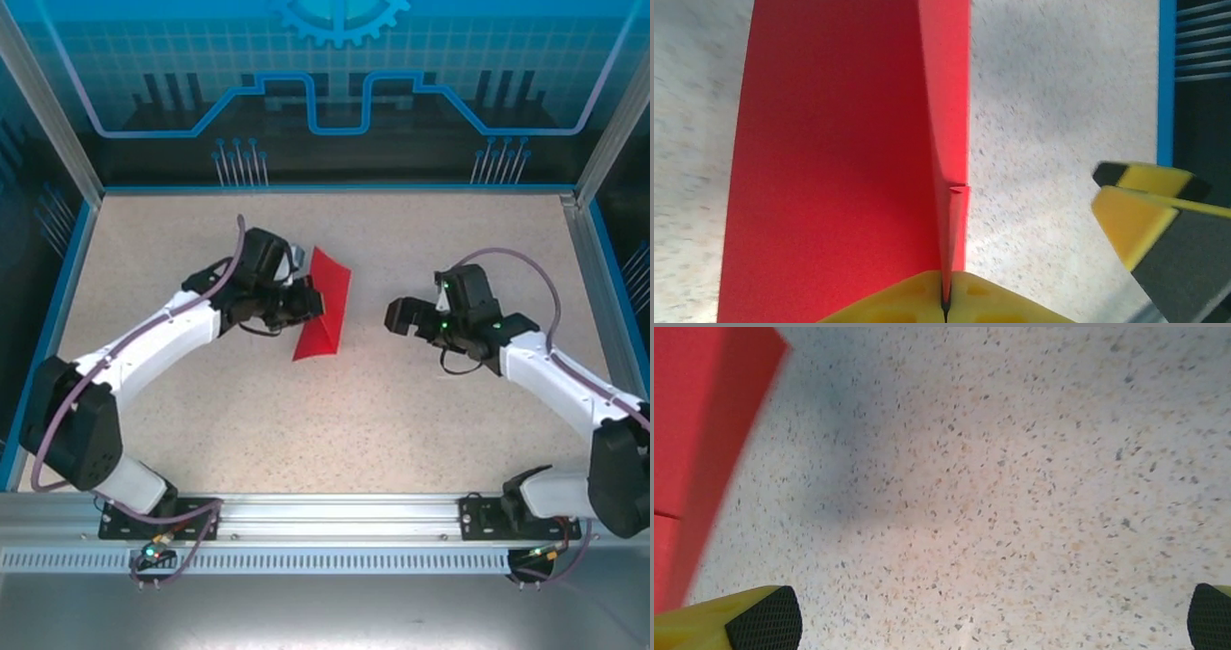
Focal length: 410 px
How distant is the paper at x=696, y=410 from the gripper fingertips, in centimeters?
It's 13.2 centimetres.
